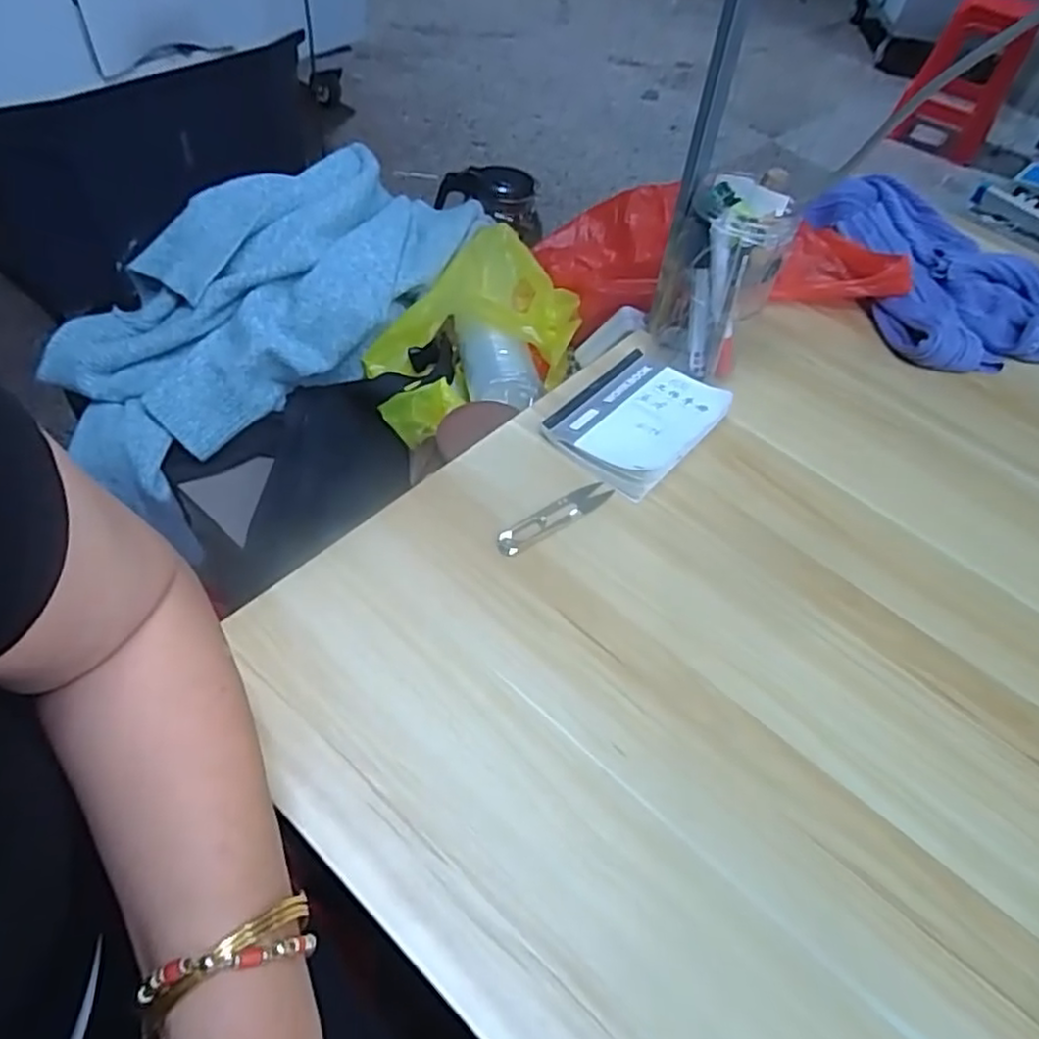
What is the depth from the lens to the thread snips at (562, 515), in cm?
50.0
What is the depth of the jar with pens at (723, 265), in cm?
56.5
